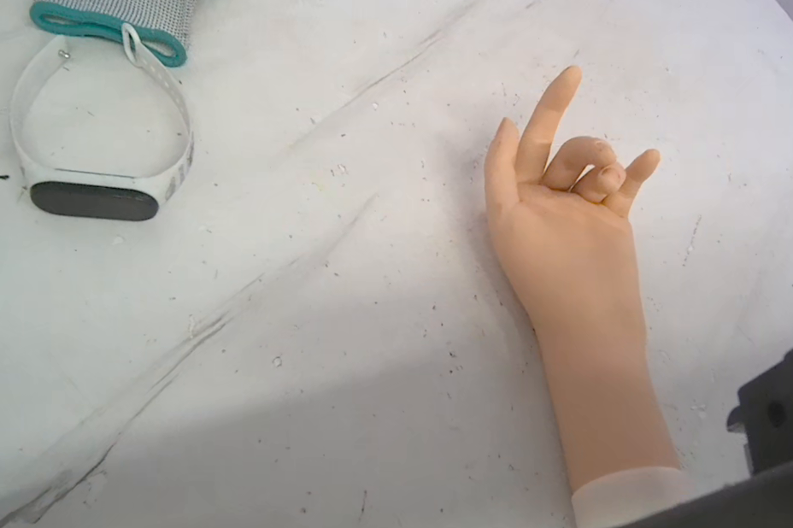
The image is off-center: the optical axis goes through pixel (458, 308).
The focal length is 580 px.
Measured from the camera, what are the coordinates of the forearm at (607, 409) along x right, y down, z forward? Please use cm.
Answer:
6.8, 4.1, 24.6
